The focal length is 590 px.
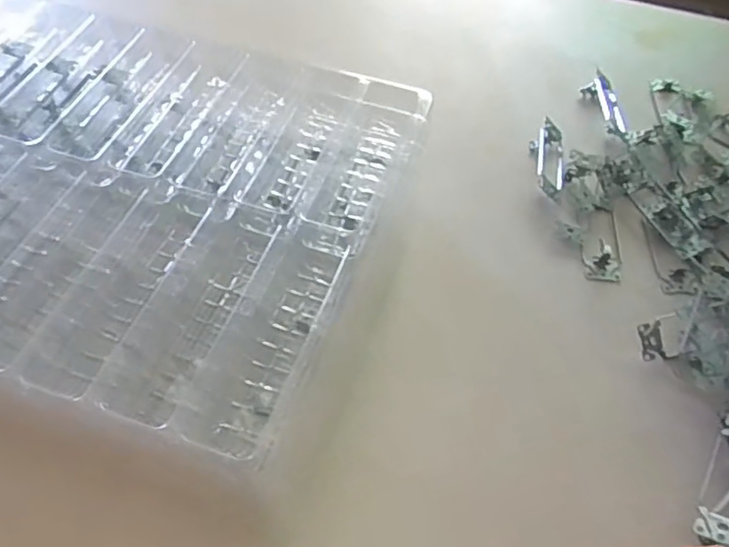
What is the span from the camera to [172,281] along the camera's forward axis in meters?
0.41

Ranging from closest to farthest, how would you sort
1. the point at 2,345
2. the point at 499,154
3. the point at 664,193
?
the point at 2,345 → the point at 664,193 → the point at 499,154

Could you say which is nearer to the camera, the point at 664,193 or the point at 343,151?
the point at 343,151

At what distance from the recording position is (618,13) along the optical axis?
2.670 ft

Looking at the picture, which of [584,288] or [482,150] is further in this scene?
[482,150]

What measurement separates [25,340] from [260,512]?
202mm

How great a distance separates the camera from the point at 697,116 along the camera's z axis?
0.65 metres

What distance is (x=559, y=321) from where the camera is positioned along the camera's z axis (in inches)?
20.78

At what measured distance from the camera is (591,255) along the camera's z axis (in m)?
0.56

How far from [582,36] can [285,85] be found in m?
0.46

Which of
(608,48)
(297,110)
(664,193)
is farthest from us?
(608,48)

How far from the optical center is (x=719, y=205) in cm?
60.8

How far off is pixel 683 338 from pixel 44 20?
2.136 feet

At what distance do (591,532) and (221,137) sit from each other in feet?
1.38

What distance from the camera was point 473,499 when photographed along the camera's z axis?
1.478 ft

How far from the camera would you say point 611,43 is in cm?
75.9

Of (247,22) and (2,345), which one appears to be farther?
(247,22)

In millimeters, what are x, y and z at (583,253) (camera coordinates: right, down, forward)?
(214, -19, 575)

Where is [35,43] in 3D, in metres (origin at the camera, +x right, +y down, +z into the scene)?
(-0.307, -0.213, 0.540)

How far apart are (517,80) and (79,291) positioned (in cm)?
56.9

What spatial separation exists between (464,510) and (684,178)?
0.42 m

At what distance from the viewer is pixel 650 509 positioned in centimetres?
42.9

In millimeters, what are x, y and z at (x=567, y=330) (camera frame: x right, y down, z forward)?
(180, 51, 520)
